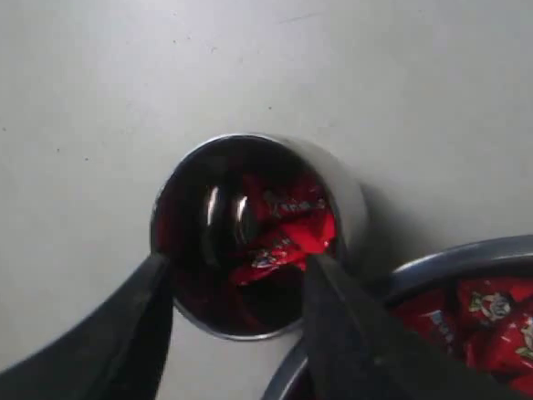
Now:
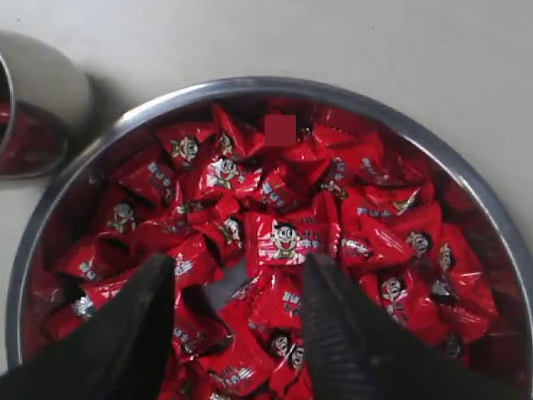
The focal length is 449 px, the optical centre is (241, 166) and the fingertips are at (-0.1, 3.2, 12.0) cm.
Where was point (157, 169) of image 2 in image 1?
[441, 321]
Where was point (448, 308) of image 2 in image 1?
out of view
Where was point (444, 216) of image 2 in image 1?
out of view
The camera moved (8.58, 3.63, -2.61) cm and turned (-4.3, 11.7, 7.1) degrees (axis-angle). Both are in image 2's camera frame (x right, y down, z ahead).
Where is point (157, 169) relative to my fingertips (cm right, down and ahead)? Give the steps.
In image 1: (441, 321)
Lens distortion: small
Corrected for the turn = (441, 321) rotated by (4.3, -11.7, -7.1) degrees = (350, 257)
Disparity in x = 350 - 157 = 193 px
Pixels from centre = 350 - 241 = 109 px
Depth = (focal length * move right - pixels from centre * move ahead) / disparity = (449 * 8.58 - 109 * (-2.61)) / 193 = (3852.42 - (-284.49)) / 193 = 4136.91 / 193 = 21.4 cm
Right of the camera = (x - centre x) * depth / focal length = (157 - 241) * 21.4 / 449 = -4.0 cm
Down from the camera = (y - centre y) * depth / focal length = (169 - 166) * 21.4 / 449 = 0.1 cm
Offset = (right, down, depth) - fingertips = (-4.0, 0.1, 21.4) - (-0.1, 3.2, 12.0) = (-3.9, -3.1, 9.4) cm
Is that point where the fingertips would close? no
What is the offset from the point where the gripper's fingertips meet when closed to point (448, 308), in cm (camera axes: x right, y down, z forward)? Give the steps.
In image 1: out of view, so can't triangulate
Estimated depth: about 20.3 cm
Right of the camera = (x - centre x) * depth / focal length = (448 - 241) * 20.3 / 449 = 9.4 cm
Down from the camera = (y - centre y) * depth / focal length = (308 - 166) * 20.3 / 449 = 6.4 cm
Offset = (right, down, depth) - fingertips = (9.4, 6.4, 20.3) - (-0.1, 3.2, 12.0) = (9.5, 3.2, 8.3) cm
Is that point where the fingertips would close? no
